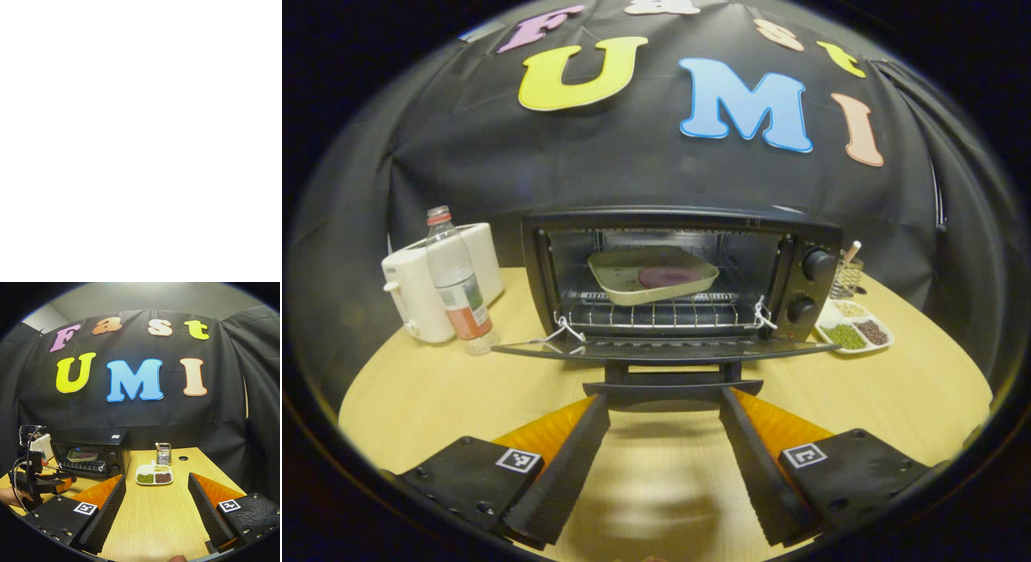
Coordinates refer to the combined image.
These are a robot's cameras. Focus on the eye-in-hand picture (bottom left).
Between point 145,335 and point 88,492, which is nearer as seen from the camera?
point 88,492

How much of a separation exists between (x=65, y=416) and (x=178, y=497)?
83.6 centimetres

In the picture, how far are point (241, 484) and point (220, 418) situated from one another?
2.149ft

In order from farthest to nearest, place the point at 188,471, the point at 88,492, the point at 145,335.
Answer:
the point at 145,335, the point at 188,471, the point at 88,492

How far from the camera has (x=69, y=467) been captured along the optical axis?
45.8 cm

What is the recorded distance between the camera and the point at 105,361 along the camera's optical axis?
0.68 metres

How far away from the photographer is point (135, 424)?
2.400 feet

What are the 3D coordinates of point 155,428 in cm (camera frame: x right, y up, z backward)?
(9.3, -4.6, -72.7)

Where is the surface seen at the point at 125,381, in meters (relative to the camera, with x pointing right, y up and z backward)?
(-0.090, 0.270, -0.690)

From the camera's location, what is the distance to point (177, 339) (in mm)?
629

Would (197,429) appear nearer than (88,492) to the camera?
No

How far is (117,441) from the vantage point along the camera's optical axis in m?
0.47

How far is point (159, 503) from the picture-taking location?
1.025 feet

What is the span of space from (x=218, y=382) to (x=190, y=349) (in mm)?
312

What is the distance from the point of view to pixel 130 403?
71.3cm

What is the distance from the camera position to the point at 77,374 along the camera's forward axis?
2.307 ft

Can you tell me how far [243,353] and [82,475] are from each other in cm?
131.7
